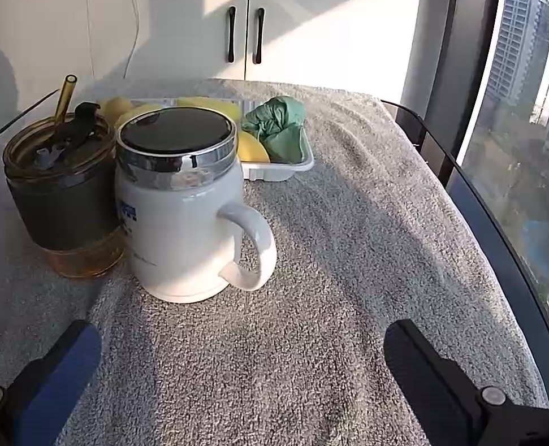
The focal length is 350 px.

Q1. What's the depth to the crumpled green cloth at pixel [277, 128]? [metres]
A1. about 0.397 m

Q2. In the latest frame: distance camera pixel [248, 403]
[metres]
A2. about 0.190 m

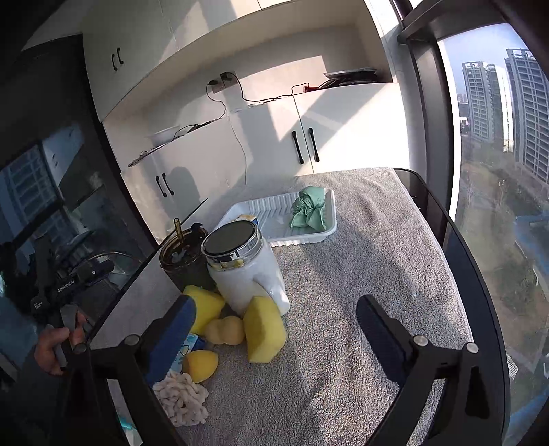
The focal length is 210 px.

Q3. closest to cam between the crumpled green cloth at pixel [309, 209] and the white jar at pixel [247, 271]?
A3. the white jar

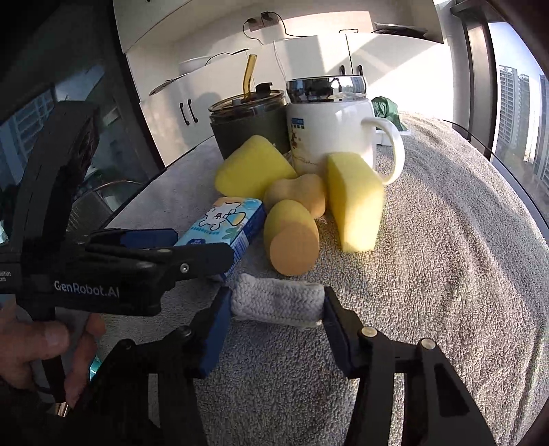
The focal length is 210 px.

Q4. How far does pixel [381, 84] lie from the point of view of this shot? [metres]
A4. about 0.506 m

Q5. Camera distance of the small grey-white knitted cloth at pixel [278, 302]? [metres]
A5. about 0.106 m

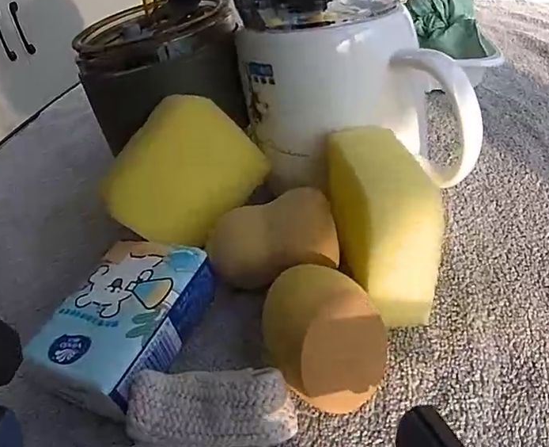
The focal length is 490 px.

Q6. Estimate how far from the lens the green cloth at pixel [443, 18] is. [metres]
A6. about 0.369 m

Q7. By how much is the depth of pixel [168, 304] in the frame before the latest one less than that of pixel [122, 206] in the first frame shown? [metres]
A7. 0.048 m

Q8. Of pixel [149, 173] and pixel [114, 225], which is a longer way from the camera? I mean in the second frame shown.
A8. pixel [114, 225]

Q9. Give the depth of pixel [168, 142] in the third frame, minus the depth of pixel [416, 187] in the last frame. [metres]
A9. 0.871 m

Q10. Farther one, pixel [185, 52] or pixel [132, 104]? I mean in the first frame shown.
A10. pixel [185, 52]

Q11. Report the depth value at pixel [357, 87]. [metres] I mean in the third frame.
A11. about 0.131 m

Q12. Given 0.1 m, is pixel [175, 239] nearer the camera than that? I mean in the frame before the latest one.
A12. no

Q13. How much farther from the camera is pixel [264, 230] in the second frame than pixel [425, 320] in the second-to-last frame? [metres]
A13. 0.372 m

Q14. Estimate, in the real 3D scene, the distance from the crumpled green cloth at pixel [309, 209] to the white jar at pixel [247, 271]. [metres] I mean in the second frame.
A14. about 0.222 m

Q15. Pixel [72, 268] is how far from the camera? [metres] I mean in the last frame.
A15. about 0.250 m

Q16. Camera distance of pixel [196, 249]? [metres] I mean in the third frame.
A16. about 0.107 m

